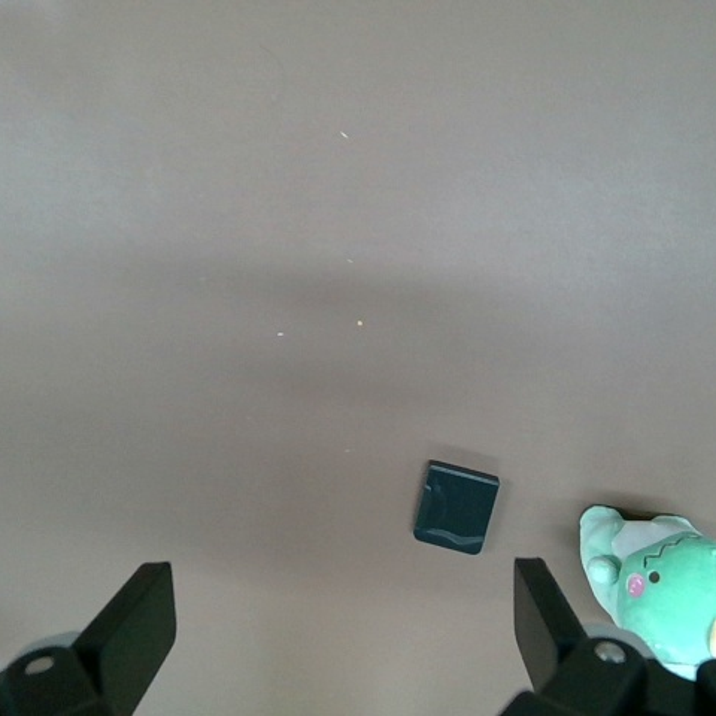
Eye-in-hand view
Aligning the claw with the plush located at (669, 582) in the gripper frame takes 21.8 cm right and 12.7 cm down.
Looking down the gripper's axis, the fingertips are behind the plush located at (669, 582) by 23.0 cm.
